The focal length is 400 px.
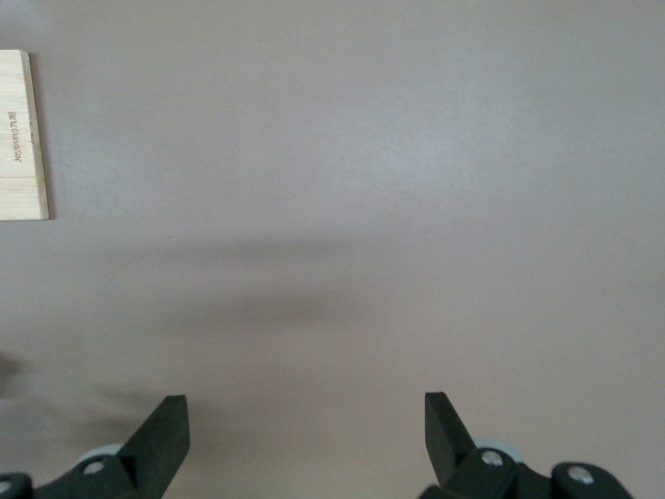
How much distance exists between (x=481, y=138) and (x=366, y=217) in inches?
7.66

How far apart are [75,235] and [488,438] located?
0.72 meters

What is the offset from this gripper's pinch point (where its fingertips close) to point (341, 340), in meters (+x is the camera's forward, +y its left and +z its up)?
(0.452, -0.020, -0.077)

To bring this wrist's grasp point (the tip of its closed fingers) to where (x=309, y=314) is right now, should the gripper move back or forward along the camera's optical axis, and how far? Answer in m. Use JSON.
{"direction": "forward", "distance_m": 0.449}

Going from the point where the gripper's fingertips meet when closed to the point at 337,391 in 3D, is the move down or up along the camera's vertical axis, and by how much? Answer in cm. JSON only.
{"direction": "down", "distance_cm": 16.0}

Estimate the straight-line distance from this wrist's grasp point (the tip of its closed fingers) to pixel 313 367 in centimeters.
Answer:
47.8

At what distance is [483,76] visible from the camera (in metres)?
0.55

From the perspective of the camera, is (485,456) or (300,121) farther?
(300,121)

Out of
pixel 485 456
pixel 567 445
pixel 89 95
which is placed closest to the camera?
pixel 485 456

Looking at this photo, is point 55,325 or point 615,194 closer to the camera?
point 615,194

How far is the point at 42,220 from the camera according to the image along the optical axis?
60.8 centimetres

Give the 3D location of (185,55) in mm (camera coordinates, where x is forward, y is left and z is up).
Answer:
(562, 211, 275)

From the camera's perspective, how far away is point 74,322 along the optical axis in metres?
0.63

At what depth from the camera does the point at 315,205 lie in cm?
58.6

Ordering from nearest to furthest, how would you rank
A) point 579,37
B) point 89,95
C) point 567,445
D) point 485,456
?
point 485,456 → point 579,37 → point 89,95 → point 567,445

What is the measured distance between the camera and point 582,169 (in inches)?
22.00

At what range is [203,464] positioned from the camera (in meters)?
0.66

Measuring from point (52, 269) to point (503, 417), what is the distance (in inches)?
29.13

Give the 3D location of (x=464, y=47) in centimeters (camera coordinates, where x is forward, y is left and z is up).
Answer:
(54.1, -17.6, 27.7)

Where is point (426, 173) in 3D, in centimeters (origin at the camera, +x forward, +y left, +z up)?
(57.1, -13.0, 11.1)

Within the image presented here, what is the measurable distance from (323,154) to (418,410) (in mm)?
417

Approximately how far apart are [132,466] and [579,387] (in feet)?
2.20

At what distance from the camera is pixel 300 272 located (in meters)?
0.60

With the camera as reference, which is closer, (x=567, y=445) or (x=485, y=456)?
(x=485, y=456)

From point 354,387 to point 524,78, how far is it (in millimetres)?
509

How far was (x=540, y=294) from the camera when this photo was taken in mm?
590

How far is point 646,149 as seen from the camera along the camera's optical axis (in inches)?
21.66
